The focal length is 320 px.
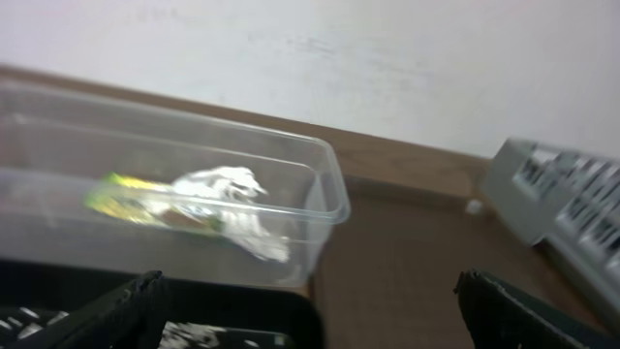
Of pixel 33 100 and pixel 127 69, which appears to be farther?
pixel 127 69

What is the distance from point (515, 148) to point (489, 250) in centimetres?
19.2

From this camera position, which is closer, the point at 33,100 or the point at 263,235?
the point at 263,235

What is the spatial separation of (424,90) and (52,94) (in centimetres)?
57.0

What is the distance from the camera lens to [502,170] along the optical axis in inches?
20.47

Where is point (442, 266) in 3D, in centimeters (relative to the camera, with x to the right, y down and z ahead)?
(15.3, 10.7, 36.9)

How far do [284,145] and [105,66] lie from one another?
0.414 m

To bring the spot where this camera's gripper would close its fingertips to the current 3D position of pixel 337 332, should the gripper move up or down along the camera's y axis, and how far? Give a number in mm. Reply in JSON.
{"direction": "down", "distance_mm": 99}

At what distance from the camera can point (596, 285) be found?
1.176ft

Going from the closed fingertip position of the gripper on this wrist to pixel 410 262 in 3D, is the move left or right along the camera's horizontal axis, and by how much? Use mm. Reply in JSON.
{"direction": "right", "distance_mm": 114}

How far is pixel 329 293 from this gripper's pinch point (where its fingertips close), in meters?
0.217

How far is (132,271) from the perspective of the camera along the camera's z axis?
0.862 feet

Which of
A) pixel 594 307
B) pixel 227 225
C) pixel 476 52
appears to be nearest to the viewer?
pixel 227 225

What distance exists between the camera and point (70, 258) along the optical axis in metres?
0.258

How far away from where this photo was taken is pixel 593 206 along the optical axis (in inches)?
15.05

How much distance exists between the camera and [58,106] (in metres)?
0.292

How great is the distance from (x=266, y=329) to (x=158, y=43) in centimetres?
49.4

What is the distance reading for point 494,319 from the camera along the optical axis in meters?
0.079

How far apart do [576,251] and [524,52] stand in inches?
15.46

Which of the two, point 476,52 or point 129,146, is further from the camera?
point 476,52

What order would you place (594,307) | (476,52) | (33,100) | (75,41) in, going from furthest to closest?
1. (476,52)
2. (75,41)
3. (594,307)
4. (33,100)

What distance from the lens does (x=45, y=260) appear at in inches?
9.99

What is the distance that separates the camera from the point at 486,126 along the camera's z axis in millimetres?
669

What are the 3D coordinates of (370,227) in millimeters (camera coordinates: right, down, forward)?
(73, 66, 398)

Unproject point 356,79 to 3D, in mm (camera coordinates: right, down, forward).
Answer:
(81, -180, 588)

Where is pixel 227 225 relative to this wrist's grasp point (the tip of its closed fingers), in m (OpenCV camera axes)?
(-0.063, 0.004, 0.140)

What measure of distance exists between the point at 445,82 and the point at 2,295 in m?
0.667
